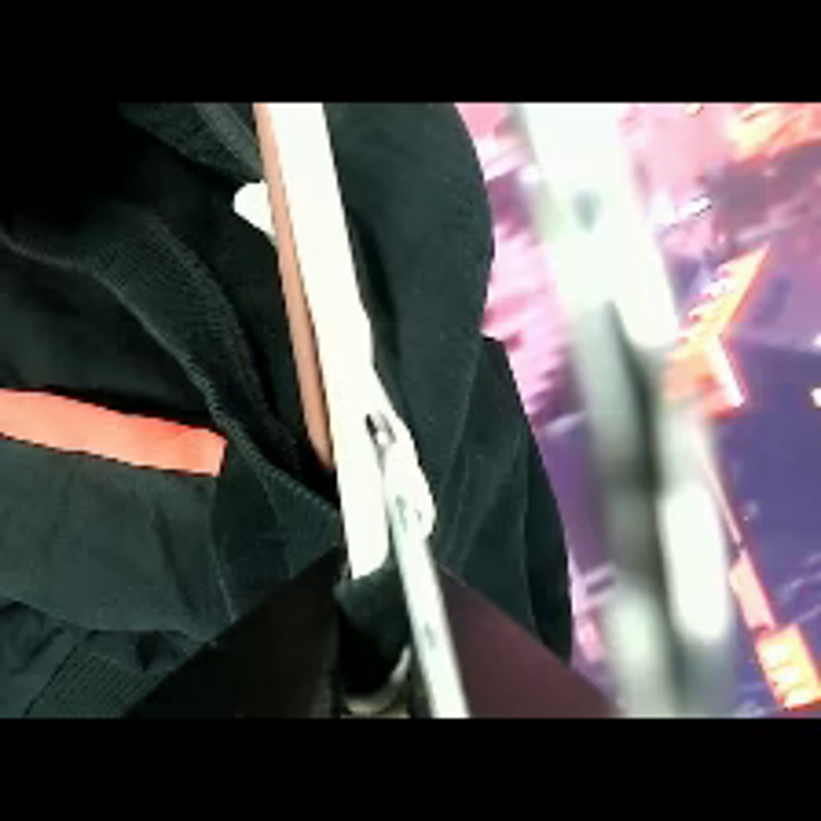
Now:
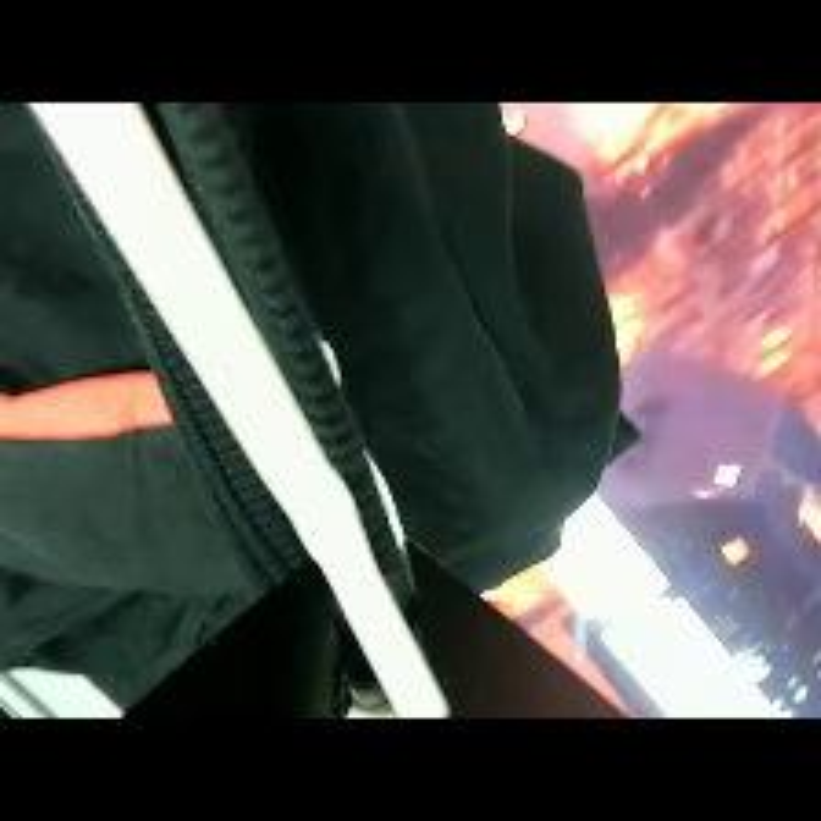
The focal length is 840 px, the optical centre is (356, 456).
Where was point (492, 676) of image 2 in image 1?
on the gripper
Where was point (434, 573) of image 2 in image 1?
on the gripper
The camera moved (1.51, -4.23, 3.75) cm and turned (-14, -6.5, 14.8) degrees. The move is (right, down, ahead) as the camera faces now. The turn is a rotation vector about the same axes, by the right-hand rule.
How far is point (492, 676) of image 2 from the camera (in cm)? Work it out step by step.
In image 1: it moves with the camera, so can't triangulate
Depth ≈ 11.1 cm
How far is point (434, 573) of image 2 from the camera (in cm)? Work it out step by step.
In image 1: it moves with the camera, so can't triangulate
Depth ≈ 15.2 cm
